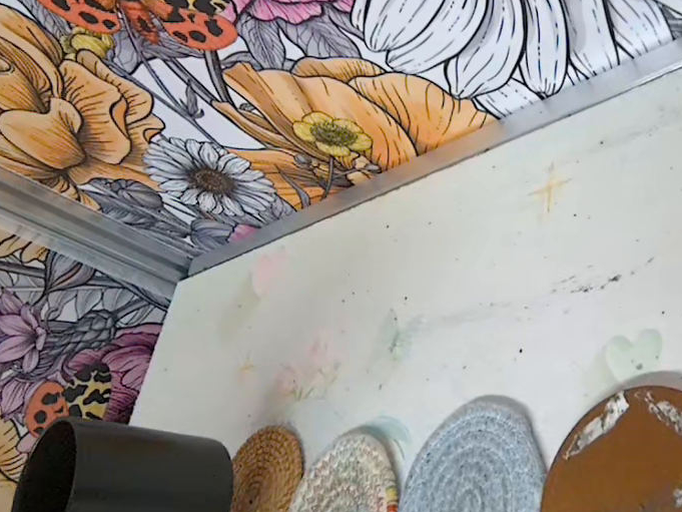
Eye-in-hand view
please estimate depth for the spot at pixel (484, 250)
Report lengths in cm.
approximately 44.8 cm

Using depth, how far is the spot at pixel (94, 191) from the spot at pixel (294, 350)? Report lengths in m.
approximately 0.335 m

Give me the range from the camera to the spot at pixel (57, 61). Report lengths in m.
approximately 0.620 m

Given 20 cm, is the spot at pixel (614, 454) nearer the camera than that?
no

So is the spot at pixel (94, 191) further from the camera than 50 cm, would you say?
yes

